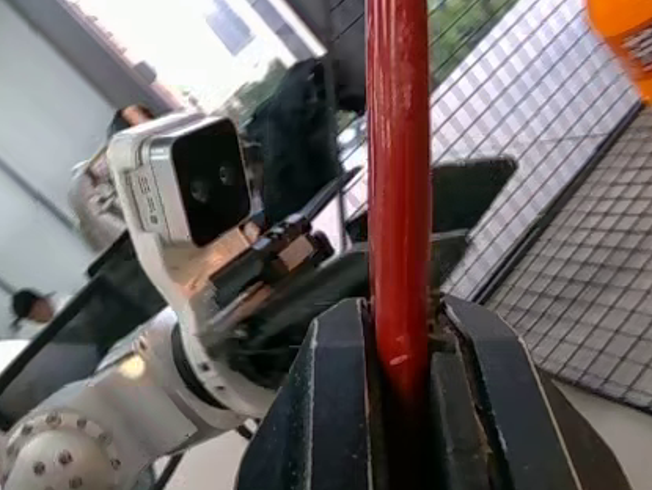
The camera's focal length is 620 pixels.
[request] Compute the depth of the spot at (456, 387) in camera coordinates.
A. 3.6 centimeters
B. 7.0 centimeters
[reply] B.
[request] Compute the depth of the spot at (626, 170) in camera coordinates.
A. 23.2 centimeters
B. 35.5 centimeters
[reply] B.
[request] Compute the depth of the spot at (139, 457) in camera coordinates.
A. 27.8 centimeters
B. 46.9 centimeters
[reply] A.
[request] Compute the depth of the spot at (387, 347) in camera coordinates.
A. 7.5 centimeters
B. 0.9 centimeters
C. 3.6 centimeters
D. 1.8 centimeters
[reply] A.
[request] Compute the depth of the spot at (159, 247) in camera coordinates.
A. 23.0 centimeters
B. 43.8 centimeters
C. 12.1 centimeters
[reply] A.
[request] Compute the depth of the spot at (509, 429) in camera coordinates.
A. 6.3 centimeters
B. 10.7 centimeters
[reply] A.
